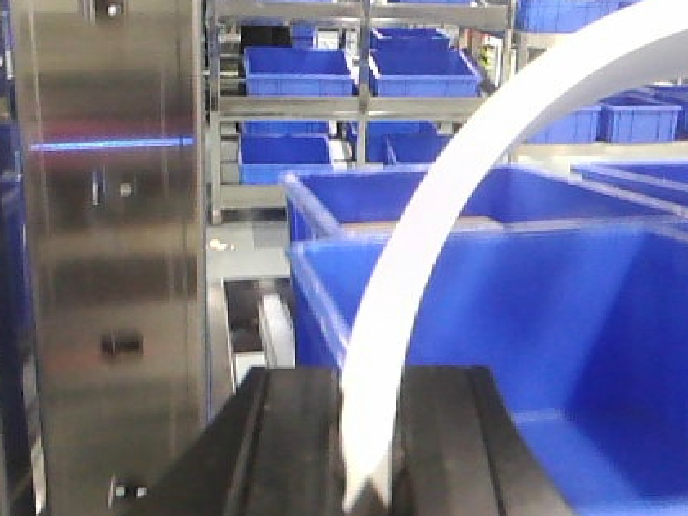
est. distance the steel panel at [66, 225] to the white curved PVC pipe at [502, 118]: 15 cm
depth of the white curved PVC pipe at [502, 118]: 12 cm
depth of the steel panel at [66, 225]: 23 cm
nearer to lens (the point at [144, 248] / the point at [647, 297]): the point at [144, 248]
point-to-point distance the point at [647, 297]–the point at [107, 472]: 53 cm
